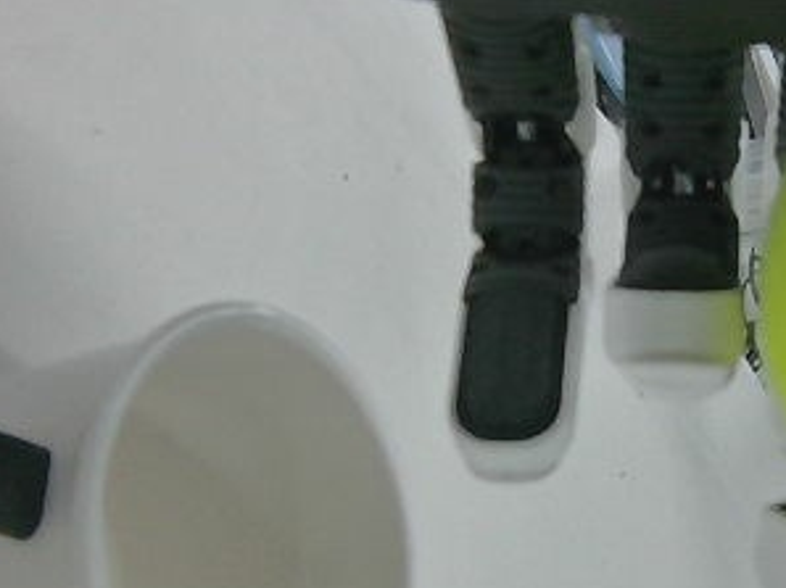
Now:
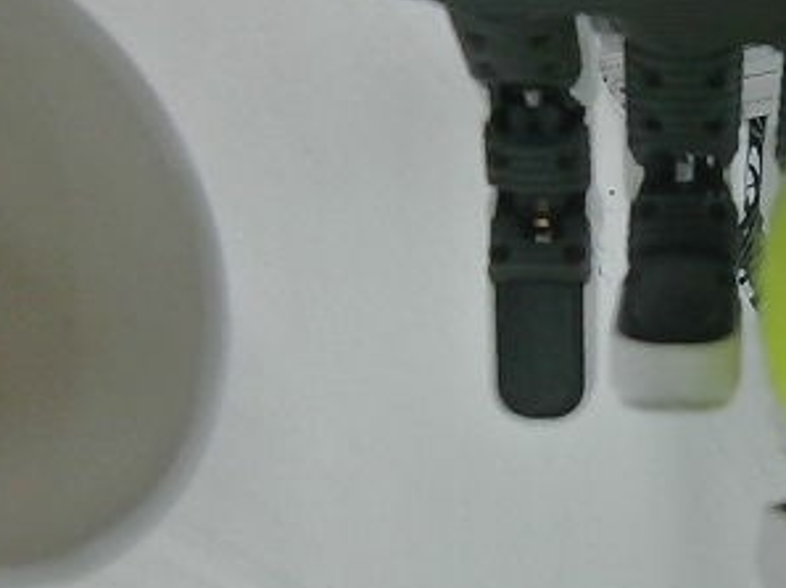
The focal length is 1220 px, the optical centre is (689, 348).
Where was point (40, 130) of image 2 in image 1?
[276, 410]
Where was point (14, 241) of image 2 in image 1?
[246, 488]
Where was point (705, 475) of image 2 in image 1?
[735, 563]
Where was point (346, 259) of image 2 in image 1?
[441, 419]
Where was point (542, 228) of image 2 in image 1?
moved
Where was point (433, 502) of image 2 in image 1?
out of view
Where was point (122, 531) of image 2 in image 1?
out of view
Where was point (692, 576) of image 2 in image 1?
out of view
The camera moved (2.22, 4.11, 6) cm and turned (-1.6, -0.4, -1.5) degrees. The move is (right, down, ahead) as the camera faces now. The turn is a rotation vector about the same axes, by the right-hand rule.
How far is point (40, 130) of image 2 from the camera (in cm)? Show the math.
Match in image 1: (276, 410)
Lens distortion: small
With the camera's turn undone = (276, 410) rotated by (1.6, 0.4, 1.5) degrees = (285, 365)
Shift in x = 285 - 40 = 245 px
Pixels from centre = 285 - 689 = -404 px
Depth = (focal length * move right - pixels from centre * move ahead) / shift = (1220 * 2.22 - (-404) * 6) / 245 = (2708.4 - (-2424)) / 245 = 5132.4 / 245 = 20.9 cm
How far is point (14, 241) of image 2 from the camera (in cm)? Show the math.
Match in image 1: (246, 488)
Lens distortion: small
With the camera's turn undone = (246, 488) rotated by (1.6, 0.4, 1.5) degrees = (254, 442)
Shift in x = 254 - 14 = 240 px
Pixels from centre = 254 - 689 = -435 px
Depth = (focal length * move right - pixels from centre * move ahead) / shift = (1220 * 2.22 - (-435) * 6) / 240 = (2708.4 - (-2610)) / 240 = 5318.4 / 240 = 22.2 cm
